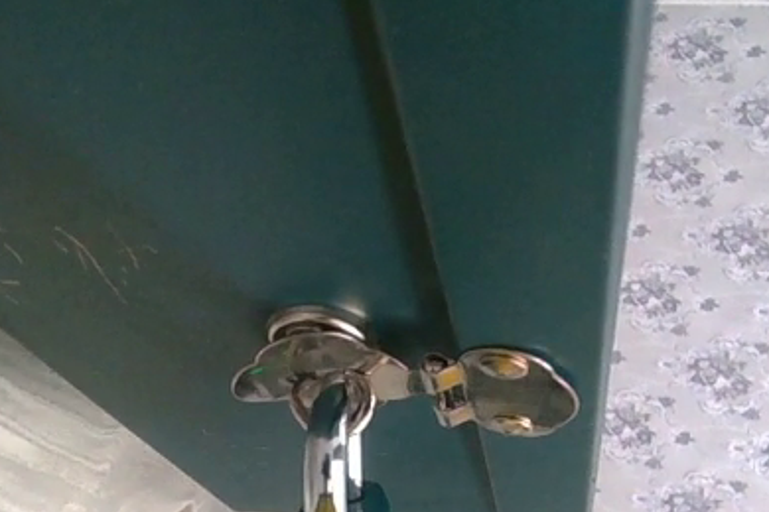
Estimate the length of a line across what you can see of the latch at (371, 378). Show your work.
Actual span ≈ 3.5 cm
Edge pixels: (258, 354), (567, 421)
Span in the image = √((567 − 258)² + (421 − 354)²) = 316 px
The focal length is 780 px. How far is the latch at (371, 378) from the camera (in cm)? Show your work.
Distance from the camera = focal length × actual span / span in the image = 780 × 3.5 / 316 = 8.6 cm
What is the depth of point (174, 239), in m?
0.07
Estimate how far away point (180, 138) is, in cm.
6.3
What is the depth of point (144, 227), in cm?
7.5
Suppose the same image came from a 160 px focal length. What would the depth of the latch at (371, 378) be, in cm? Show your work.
Distance from the camera = focal length × actual span / span in the image = 160 × 3.5 / 316 = 1.8 cm
